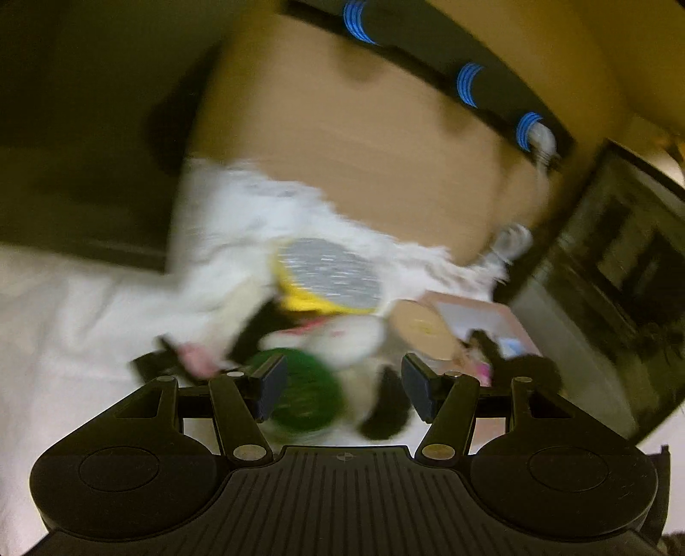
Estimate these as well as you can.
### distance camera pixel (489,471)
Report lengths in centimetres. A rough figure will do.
5 centimeters

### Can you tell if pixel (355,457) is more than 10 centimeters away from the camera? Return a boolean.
false

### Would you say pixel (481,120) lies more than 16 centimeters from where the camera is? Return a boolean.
true

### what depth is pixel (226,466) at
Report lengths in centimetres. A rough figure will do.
6 centimeters

